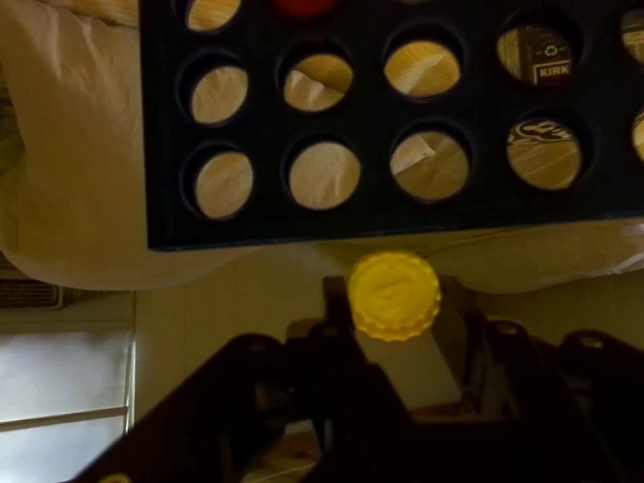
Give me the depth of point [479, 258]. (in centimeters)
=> 140.2 cm.
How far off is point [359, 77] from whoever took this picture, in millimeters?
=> 158 mm.
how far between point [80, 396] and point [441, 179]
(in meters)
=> They're about 0.986 m apart.
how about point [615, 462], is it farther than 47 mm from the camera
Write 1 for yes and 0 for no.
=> 1
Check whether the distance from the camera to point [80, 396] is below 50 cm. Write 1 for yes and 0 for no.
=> 0
